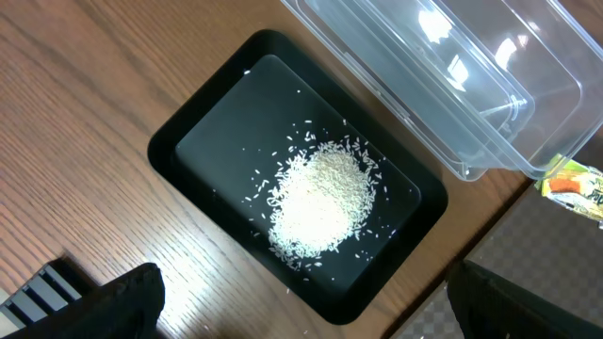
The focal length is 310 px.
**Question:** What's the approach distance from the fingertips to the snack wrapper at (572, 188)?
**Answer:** Approximately 24.3cm.

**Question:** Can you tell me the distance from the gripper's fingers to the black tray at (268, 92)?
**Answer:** It measures 28.3cm.

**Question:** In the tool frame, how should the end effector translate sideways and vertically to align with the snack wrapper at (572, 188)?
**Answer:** It's 31.9cm to the right and 10.6cm down.

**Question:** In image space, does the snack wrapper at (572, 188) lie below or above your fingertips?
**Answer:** The snack wrapper at (572, 188) appears above the fingertips in the image.

